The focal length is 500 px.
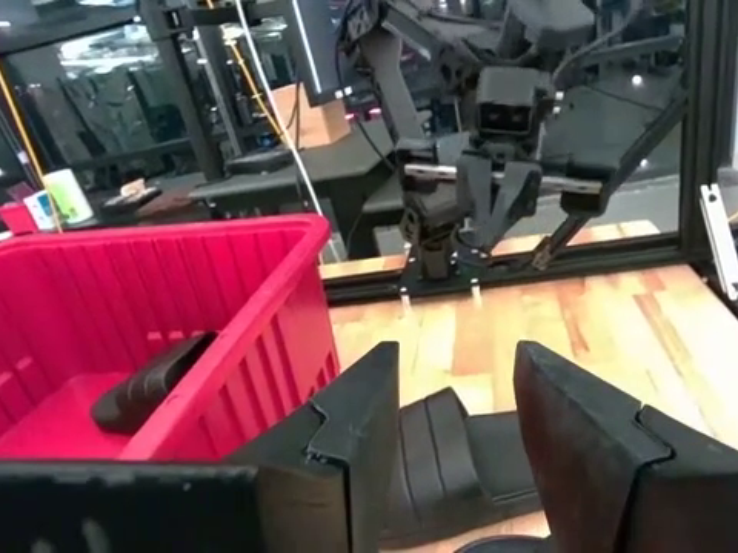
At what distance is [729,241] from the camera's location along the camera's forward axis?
0.639 metres

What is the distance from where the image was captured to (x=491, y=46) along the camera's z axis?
0.456 meters

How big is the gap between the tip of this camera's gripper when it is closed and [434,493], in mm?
303

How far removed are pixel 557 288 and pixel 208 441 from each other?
1.875 ft

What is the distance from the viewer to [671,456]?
56 millimetres

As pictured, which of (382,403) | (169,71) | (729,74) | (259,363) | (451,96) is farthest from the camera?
(169,71)

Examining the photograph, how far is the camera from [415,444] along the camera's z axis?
0.419 m

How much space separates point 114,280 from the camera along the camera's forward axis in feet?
2.224

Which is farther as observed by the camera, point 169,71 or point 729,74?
point 169,71

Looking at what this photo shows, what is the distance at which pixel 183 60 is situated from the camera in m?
1.187

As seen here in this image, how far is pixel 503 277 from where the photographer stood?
2.548 ft

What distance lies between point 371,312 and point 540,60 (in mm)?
483

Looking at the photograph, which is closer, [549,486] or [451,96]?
[549,486]

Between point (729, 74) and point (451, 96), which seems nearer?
point (451, 96)

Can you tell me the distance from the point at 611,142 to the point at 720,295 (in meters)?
3.669

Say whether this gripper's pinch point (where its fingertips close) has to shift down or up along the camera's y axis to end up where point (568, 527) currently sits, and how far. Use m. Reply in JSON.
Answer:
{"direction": "down", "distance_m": 0.019}

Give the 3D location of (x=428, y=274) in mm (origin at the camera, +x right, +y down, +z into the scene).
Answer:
(98, -4, 810)

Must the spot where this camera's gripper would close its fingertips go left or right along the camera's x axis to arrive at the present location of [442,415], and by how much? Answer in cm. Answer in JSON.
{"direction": "right", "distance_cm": 4.6}

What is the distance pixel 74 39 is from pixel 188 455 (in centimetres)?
463.5

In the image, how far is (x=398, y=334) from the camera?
2.372 ft

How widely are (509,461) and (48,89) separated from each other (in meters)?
4.819

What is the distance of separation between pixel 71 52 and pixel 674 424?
4891 millimetres

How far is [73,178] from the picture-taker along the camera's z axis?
2.546m

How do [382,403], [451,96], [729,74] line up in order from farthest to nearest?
[729,74] → [451,96] → [382,403]

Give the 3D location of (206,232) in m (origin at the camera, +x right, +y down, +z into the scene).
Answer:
(-0.195, -0.053, 0.622)

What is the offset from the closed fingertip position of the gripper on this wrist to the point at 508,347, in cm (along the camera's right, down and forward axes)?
(16.2, 7.3, 52.5)

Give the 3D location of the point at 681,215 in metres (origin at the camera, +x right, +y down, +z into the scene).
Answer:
(0.470, -0.091, 0.706)
